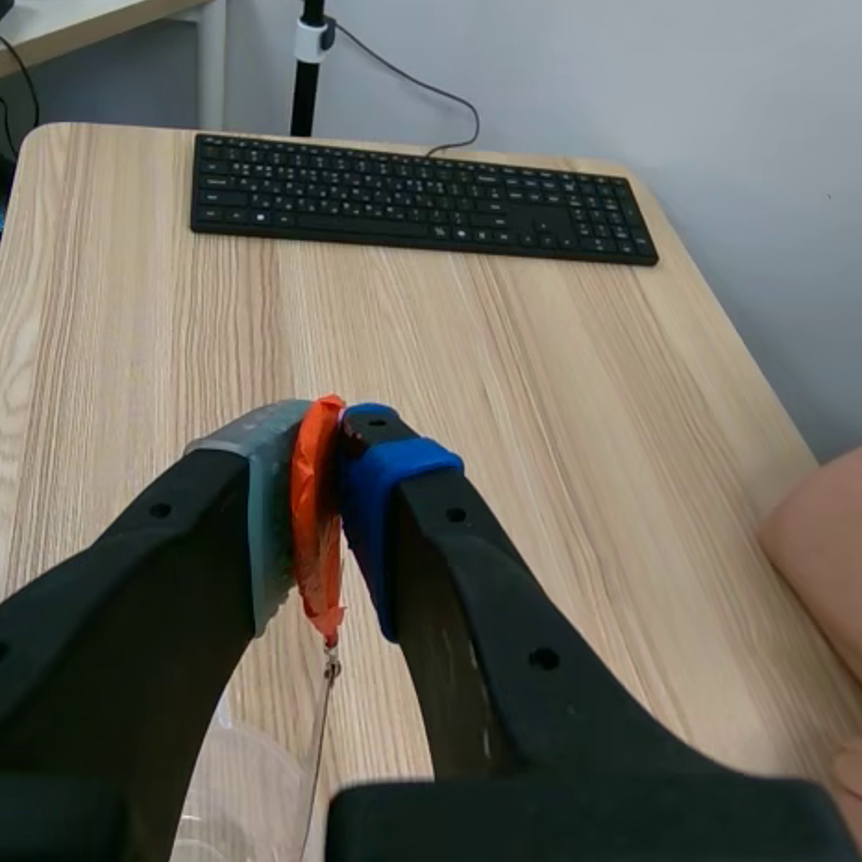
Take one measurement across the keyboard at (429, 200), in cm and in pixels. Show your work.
Physical span: about 40.8 cm
Edge pixels: (192, 183), (642, 216)
Span in the image = sqrt((642 - 192)^2 + (216 - 183)^2) = 451 px
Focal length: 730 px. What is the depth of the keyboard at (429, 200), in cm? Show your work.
Distance from the camera = focal length * physical span / span in the image = 730 * 40.8 / 451 = 66.0 cm
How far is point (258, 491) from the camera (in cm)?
10.4
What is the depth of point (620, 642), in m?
0.426
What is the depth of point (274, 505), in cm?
11.0
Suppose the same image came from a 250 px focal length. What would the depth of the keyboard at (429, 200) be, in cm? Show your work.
Distance from the camera = focal length * physical span / span in the image = 250 * 40.8 / 451 = 22.6 cm
